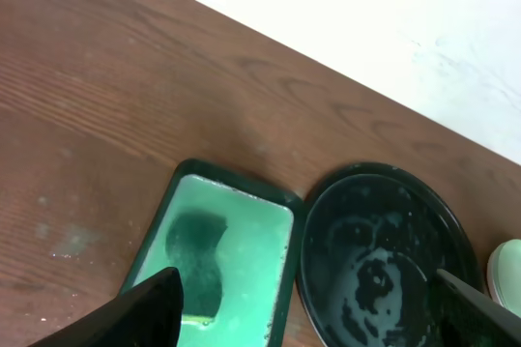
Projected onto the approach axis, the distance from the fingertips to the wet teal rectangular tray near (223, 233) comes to 27.2 cm.
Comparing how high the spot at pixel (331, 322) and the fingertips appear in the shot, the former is lower.
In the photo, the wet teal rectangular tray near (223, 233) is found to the left of the gripper.
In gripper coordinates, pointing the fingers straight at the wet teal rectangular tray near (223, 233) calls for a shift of 10.9 cm left and 18.5 cm down.
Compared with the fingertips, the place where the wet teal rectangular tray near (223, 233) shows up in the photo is higher.
